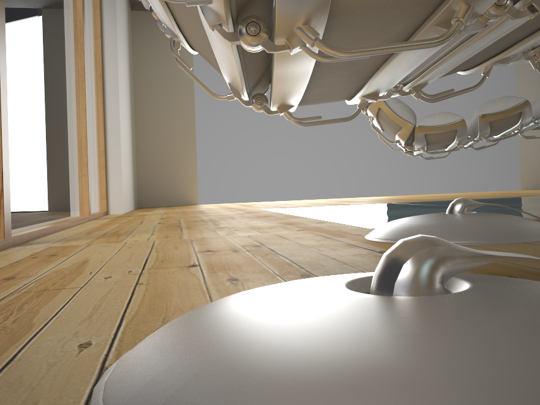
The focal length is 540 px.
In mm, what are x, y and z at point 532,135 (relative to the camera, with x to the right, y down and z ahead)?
(3767, -966, 7689)

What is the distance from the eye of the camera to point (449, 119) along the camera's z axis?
134 cm

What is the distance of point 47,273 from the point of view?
1160 millimetres

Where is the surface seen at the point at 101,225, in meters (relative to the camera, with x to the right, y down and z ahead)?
(-0.92, 0.12, 3.00)

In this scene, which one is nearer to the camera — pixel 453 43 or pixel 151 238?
pixel 453 43

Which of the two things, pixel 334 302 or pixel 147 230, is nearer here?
pixel 334 302

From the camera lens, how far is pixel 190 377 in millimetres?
368

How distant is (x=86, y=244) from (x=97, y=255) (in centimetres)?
36

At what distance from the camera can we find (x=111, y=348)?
0.57m

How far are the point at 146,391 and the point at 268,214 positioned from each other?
123 inches

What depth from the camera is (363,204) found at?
4584mm

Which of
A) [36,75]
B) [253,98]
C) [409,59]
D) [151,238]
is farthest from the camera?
[36,75]

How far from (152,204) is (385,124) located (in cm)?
560

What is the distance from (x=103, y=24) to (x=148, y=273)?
160 inches

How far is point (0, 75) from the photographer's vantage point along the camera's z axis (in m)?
1.78

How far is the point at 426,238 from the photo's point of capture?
0.49 metres

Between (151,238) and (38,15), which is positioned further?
(38,15)

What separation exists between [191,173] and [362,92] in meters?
6.35

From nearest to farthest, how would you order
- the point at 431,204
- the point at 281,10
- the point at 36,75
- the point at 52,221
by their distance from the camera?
the point at 281,10, the point at 36,75, the point at 52,221, the point at 431,204

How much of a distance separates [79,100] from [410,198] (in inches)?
138

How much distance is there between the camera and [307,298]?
475 mm

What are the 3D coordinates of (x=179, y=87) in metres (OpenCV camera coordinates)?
(-1.14, -1.45, 6.79)

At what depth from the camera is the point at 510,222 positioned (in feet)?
4.70
